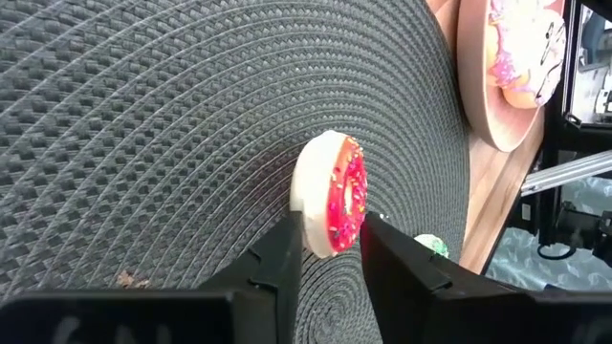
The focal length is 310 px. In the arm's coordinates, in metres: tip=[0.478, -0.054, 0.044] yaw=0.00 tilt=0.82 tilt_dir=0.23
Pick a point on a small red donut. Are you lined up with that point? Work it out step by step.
Small red donut: at (333, 194)
Spot straight below the gripper: (336, 229)
Error right in the picture ≈ -0.003 m
Error up in the picture ≈ 0.013 m
Picture right, in the arm's axes = (cos(yaw), sin(yaw)) = (cos(0.00), sin(0.00)) = (1.000, 0.000)
Picture up, in the arm's axes = (-sin(yaw), cos(yaw)) = (0.000, 1.000)
Move = error right · picture right + error up · picture up = -0.003 · (1.000, 0.000) + 0.013 · (0.000, 1.000) = (-0.003, 0.013) m
New position = tip + move = (0.478, -0.054) + (-0.003, 0.013) = (0.475, -0.041) m
Length of the move = √((-0.003)² + 0.013²) = 0.013 m
Lined up (within 0.02 m)? 0.013 < 0.02, so yes
